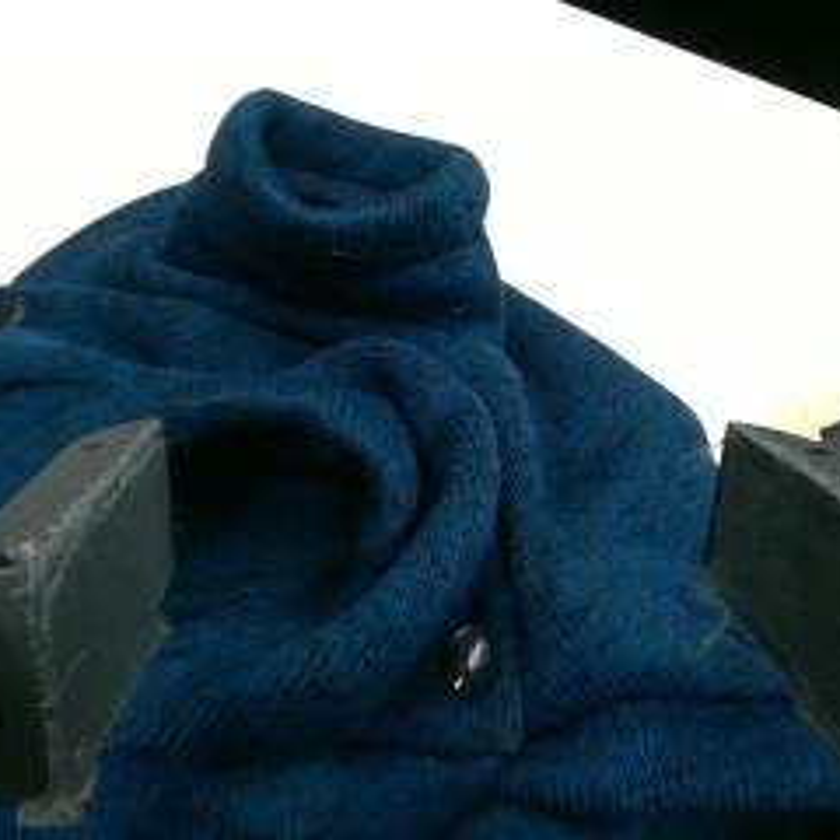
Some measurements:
Give your best guess for how wide the small dark button near x=470, y=656 is.
10 mm

What depth would a depth sensor at the camera report for the blue fabric?
[A] 86 mm
[B] 139 mm
[B] 139 mm

